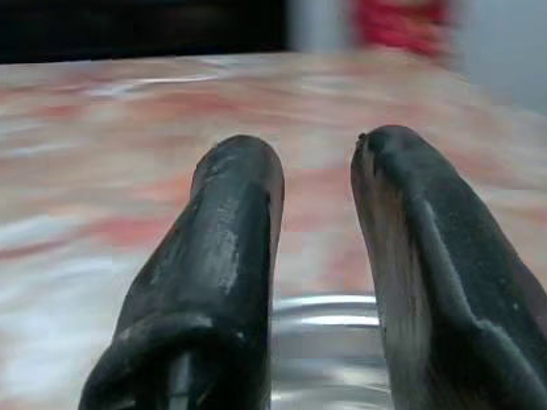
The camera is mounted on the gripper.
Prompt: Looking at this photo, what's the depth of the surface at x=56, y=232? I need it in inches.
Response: ~13.9 inches

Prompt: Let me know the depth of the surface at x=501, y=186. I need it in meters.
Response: ~0.425 meters

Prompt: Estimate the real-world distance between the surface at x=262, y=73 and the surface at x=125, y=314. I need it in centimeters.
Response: ~80.0 centimeters

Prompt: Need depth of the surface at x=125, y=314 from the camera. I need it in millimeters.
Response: ~70 millimeters

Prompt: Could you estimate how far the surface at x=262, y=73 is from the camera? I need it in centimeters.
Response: ~83.9 centimeters

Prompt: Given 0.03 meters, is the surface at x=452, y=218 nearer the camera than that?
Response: nope

